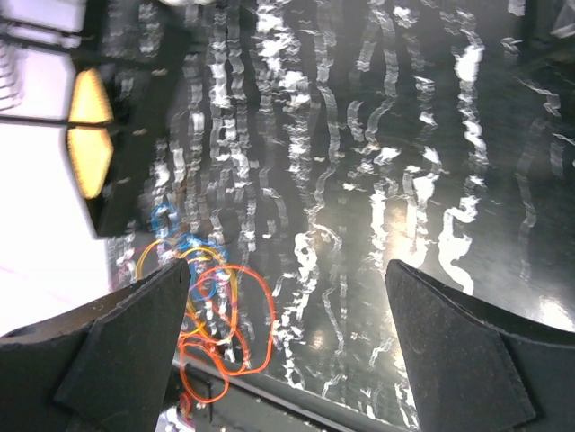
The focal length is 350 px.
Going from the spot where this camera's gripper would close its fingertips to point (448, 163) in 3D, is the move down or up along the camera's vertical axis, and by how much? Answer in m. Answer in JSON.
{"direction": "up", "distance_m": 0.070}

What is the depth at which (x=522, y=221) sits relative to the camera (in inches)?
11.14

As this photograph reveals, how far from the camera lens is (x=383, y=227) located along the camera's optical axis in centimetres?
35.9

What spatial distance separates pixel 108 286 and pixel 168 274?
0.753m

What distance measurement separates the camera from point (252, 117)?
0.455m

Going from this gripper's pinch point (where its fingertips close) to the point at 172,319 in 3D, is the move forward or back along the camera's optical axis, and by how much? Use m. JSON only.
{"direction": "back", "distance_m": 0.023}

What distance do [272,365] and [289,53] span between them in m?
0.399

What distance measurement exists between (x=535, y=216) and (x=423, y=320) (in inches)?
9.16

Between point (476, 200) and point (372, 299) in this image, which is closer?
point (476, 200)

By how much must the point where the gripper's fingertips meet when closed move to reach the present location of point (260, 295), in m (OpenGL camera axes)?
(-0.039, -0.083, -0.328)

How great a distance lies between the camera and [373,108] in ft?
1.157

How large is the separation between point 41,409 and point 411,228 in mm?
322

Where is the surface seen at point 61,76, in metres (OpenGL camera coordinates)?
(-0.486, 0.304, -0.736)

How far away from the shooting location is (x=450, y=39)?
0.303m

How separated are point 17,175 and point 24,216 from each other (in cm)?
8.3

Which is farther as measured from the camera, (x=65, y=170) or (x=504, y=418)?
(x=65, y=170)

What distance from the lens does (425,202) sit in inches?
12.97

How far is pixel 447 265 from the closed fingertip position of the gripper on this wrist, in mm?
228

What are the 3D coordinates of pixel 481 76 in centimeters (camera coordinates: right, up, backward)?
(15.9, 11.9, -29.1)

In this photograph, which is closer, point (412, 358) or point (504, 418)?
point (504, 418)

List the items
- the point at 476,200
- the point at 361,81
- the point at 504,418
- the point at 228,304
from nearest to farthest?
the point at 504,418 → the point at 476,200 → the point at 361,81 → the point at 228,304

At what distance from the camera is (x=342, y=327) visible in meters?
0.401

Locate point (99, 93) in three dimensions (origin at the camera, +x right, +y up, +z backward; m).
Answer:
(-0.328, 0.216, -0.596)

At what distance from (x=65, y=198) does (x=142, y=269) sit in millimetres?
262

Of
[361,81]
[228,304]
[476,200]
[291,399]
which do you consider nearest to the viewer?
[476,200]

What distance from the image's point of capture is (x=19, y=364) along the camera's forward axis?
0.056 metres

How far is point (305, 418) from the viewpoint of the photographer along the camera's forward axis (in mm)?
451
